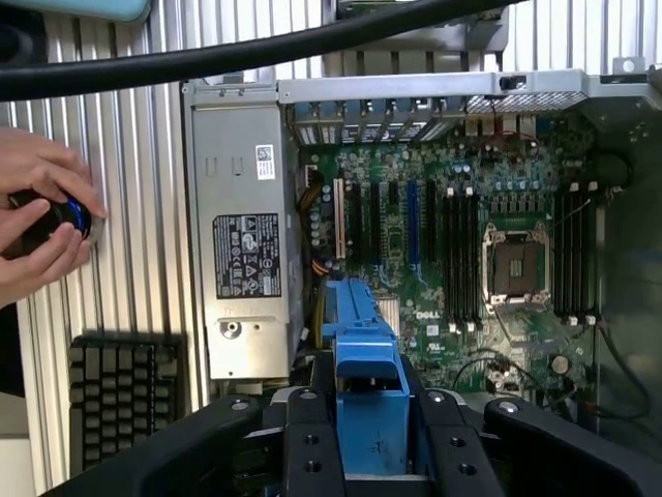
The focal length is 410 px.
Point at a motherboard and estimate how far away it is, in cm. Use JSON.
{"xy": [468, 228], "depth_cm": 45.6}
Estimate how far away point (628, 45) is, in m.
0.459
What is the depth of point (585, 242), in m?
0.456
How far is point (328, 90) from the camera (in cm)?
29.8
